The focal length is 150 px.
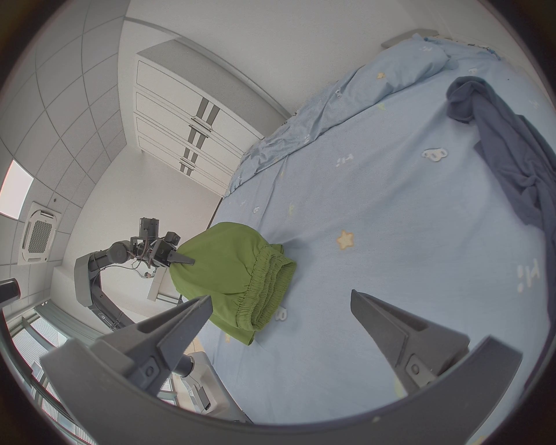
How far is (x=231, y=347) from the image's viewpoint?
0.343 meters

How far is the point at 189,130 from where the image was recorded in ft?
4.367

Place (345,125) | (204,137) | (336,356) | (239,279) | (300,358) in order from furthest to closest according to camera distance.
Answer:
(204,137) > (345,125) > (239,279) > (300,358) > (336,356)

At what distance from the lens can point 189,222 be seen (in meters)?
3.001

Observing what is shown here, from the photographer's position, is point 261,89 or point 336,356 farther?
point 261,89

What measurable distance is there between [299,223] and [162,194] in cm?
344.6

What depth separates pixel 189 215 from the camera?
298.7 centimetres

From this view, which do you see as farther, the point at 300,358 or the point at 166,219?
the point at 166,219

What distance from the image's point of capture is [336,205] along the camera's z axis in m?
0.320

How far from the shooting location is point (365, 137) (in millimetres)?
336

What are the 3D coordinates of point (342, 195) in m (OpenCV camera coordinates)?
(0.146, -0.062, 0.317)

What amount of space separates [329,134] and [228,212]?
2.513 ft

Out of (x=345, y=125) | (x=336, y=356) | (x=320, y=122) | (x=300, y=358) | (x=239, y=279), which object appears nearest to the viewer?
(x=336, y=356)

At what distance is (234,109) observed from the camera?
1.083 metres

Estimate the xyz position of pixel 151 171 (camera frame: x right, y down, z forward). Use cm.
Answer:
(-268.9, -111.3, 253.8)

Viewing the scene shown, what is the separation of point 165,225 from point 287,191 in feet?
10.800

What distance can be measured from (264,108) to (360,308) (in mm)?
1747

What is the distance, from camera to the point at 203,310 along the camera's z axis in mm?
75

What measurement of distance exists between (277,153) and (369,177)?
555mm

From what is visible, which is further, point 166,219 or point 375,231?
point 166,219

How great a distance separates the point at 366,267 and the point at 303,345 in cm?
17.2

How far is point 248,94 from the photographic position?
3.953 ft

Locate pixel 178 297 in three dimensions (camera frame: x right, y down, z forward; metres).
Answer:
(-2.196, 1.651, 2.759)
